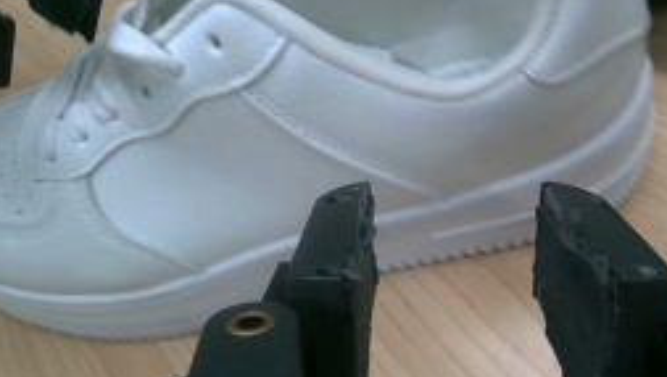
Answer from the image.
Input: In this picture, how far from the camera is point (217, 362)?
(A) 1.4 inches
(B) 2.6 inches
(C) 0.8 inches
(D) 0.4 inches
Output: (B) 2.6 inches
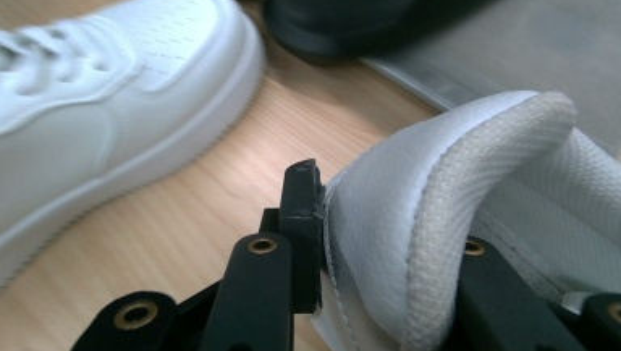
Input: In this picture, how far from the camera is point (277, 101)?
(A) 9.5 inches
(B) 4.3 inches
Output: (A) 9.5 inches
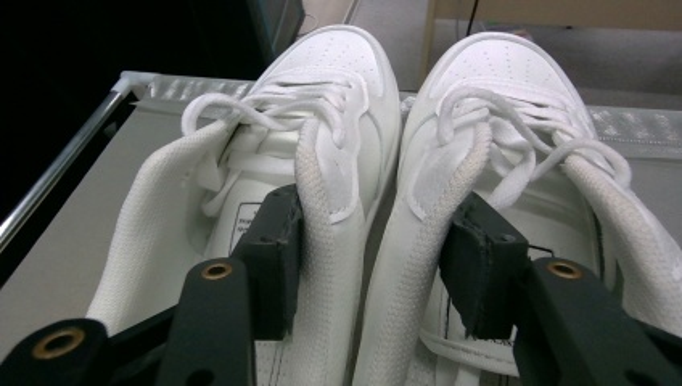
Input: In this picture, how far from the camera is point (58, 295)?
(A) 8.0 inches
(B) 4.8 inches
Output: (A) 8.0 inches
